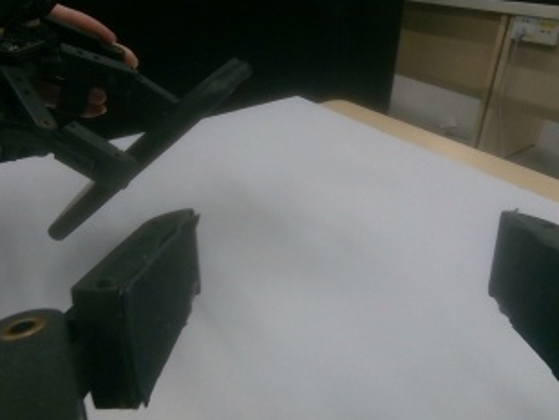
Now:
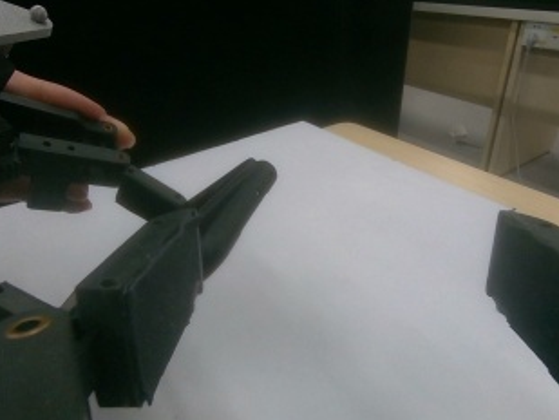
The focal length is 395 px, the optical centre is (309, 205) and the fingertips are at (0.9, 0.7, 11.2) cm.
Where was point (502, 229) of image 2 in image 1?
[453, 107]
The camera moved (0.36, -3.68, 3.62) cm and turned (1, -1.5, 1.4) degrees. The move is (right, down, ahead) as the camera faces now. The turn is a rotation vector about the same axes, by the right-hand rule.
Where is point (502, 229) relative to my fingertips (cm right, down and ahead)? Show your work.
Same point in image 1: (453, 107)
Lens distortion: small
Without the rotation = (453, 107) rotated by (-1, 1.5, -1.4) degrees = (462, 110)
Parallax in y = 110 - 229 = -119 px
Pixels from centre = 110 - 205 = -95 px
Depth = (focal length × move down - pixels from centre × move ahead) / parallax = (395 × (-3.68) - (-95) × 3.62) / (-119) = (-1453.6 - (-343.9)) / (-119) = -1109.7 / (-119) = 9.3 cm
Right of the camera = (x - centre x) × depth / focal length = (502 - 309) × 9.3 / 395 = 4.5 cm
Down from the camera = (y - centre y) × depth / focal length = (229 - 205) × 9.3 / 395 = 0.6 cm
Offset = (right, down, depth) - fingertips = (4.5, 0.6, 9.3) - (0.9, 0.7, 11.2) = (3.6, -0.1, -1.9) cm
Between the fingers? maybe
